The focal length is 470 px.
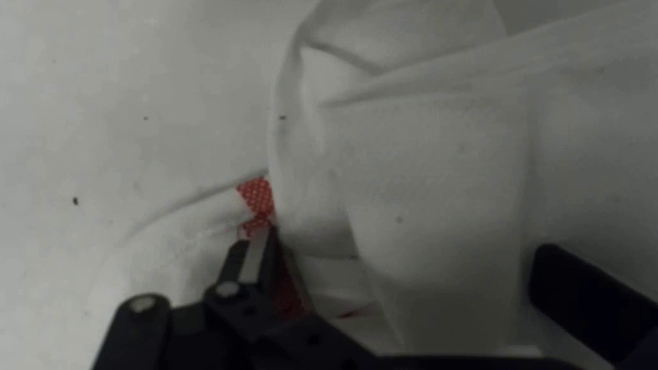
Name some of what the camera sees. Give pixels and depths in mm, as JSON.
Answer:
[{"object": "towel", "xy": [434, 154], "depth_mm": 142}]

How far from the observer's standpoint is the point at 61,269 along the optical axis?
0.162 m

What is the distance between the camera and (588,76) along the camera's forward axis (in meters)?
0.148

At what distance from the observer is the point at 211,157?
0.159 metres

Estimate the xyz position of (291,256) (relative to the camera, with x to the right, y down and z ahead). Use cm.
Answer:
(-1.3, 2.4, 15.8)

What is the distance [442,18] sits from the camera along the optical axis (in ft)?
0.500

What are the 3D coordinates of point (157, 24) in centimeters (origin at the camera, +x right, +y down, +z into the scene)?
(-5.8, -5.4, 15.8)

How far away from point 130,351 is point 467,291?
96 millimetres

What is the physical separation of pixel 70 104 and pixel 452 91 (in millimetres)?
128

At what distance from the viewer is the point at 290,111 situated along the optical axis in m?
0.155

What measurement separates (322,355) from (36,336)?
130 mm

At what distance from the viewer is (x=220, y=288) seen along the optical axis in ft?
0.374

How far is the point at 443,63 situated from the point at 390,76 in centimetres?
1.7

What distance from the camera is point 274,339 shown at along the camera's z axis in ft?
0.301

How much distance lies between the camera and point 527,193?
5.84 inches
